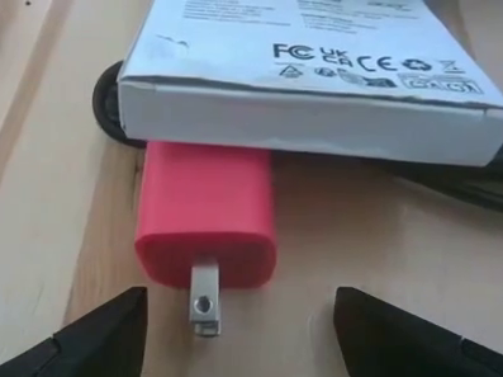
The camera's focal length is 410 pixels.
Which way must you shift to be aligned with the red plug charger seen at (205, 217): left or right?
left

